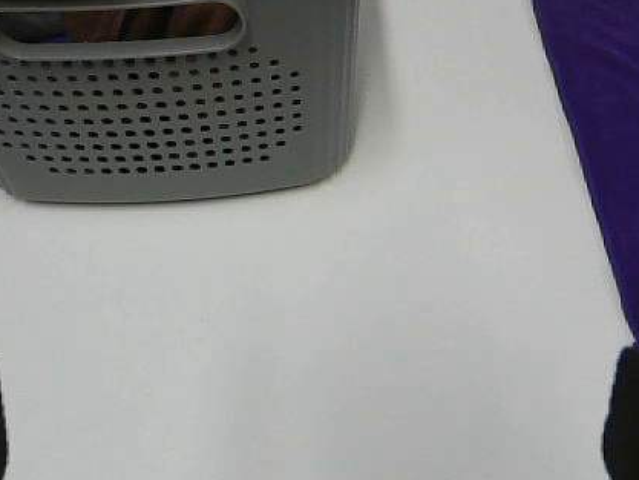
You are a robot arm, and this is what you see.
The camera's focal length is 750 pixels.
From where the picture was taken, point x=213, y=175 is about 43.7 centimeters away.
From the viewpoint of this photo, point x=81, y=448 is 36.9 centimeters away.
From the camera's viewpoint, the farther of point x=169, y=207 and point x=232, y=103 is point x=169, y=207.
Looking at point x=138, y=48 and point x=543, y=258, the camera sits closer to point x=138, y=48.
Point x=81, y=448 and point x=543, y=258 sit about 26.4 centimeters from each other.
The camera depth at point x=86, y=404 is 38.2 centimeters.
